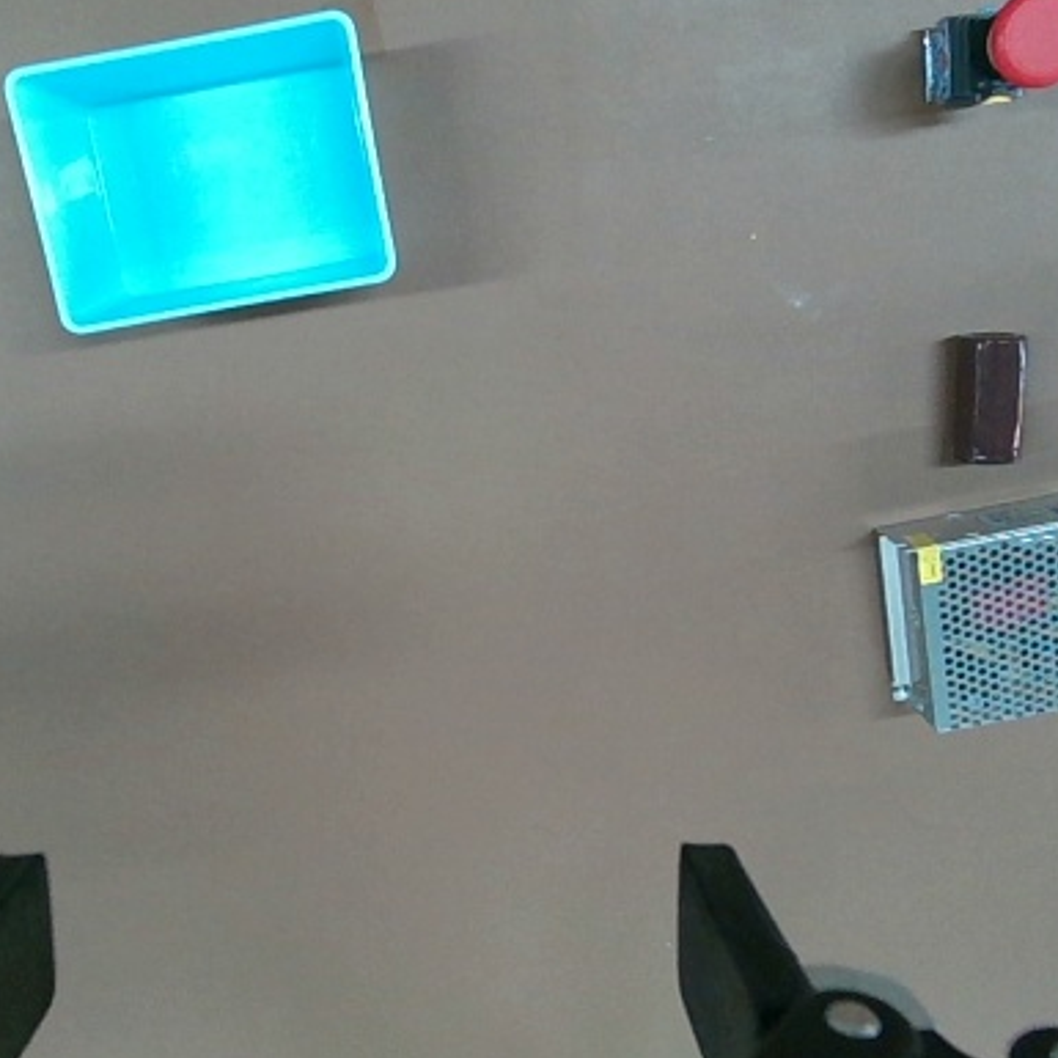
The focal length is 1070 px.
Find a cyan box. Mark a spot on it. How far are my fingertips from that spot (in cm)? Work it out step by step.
Where the fingertips would meet: at (370, 873), depth ~ 16.4 cm
Cyan box: at (48, 215), depth ~ 44.0 cm
Ahead = object depth - fingertip depth = 44.0 - 16.4 = 27.6 cm
Right of the fingertips ~ -15.1 cm
Down from the fingertips ~ -16.8 cm
Straight-line distance = sqrt(ahead**2 + right**2 + down**2) = sqrt(27.6**2 + (-15.1)**2 + (-16.8)**2) = 35.7 cm
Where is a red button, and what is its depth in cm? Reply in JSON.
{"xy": [1020, 50], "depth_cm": 41.7}
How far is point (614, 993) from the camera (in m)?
0.601
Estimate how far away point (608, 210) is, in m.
0.504
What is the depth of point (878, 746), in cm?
56.6
